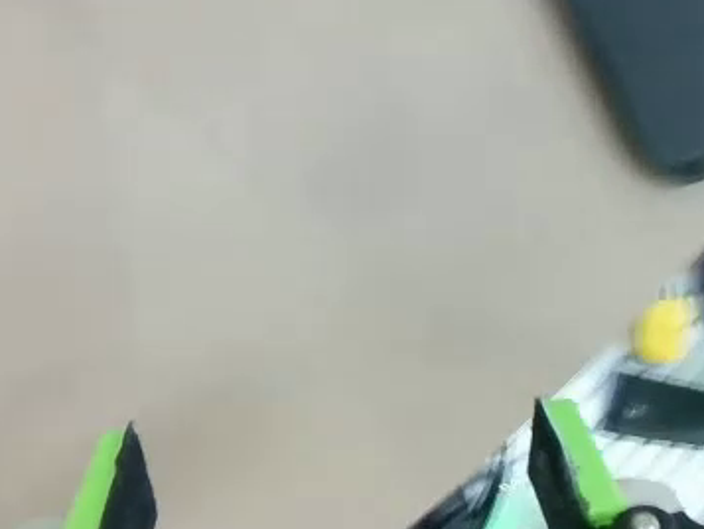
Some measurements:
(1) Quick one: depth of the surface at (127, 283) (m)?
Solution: 0.308
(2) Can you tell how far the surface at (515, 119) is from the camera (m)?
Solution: 0.391
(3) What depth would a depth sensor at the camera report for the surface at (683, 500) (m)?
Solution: 0.665
